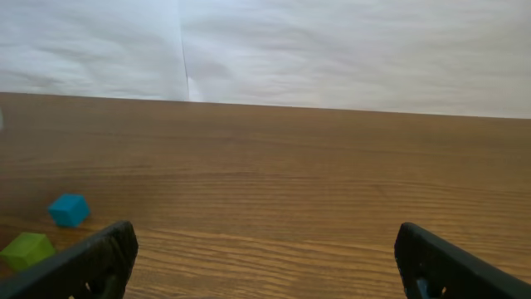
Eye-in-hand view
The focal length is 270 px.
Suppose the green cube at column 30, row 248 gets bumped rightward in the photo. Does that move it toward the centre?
yes
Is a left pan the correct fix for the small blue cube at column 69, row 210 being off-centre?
yes
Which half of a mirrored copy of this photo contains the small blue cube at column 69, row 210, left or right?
right
